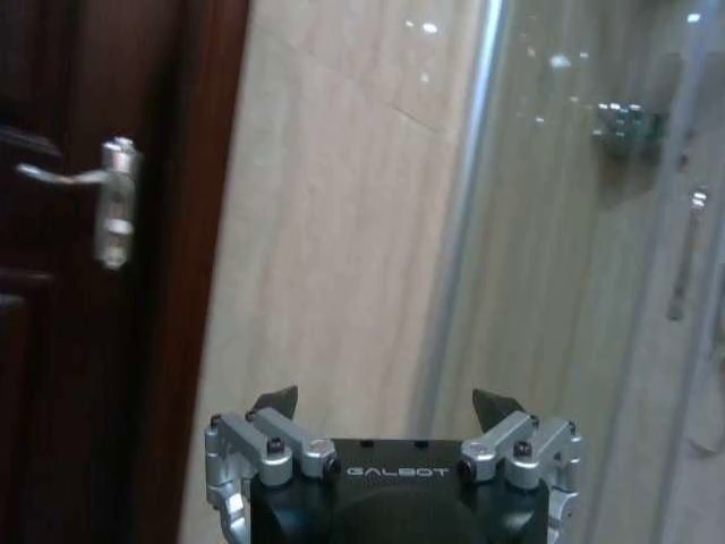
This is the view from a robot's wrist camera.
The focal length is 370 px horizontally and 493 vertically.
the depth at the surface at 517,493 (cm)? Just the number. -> 12.3
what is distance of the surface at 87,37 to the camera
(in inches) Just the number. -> 20.0
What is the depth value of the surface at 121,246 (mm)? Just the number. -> 558
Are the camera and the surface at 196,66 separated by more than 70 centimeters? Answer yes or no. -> no
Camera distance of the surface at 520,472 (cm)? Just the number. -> 12.5
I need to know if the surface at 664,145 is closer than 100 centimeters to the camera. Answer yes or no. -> yes
